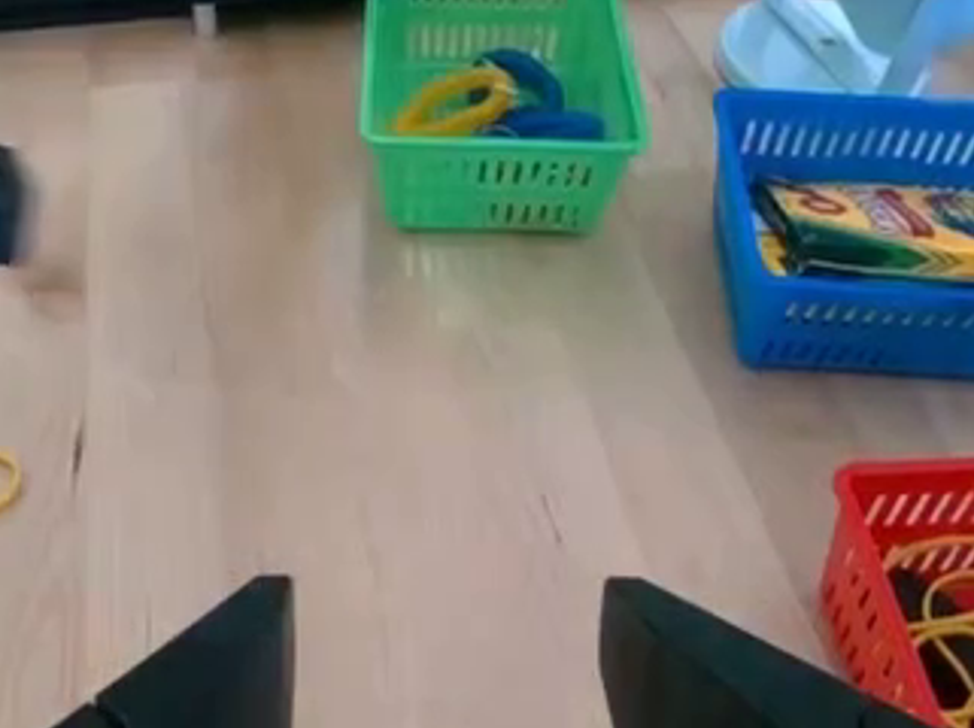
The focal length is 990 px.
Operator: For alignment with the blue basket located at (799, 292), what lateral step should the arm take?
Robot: Roughly 5.5 inches to the right for the blue basket located at (799, 292).
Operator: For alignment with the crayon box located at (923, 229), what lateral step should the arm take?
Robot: Roughly 8.1 inches to the right for the crayon box located at (923, 229).
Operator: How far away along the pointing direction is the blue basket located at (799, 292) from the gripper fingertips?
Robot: Approx. 9.7 inches.
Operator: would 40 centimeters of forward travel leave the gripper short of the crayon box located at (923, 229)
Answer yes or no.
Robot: no
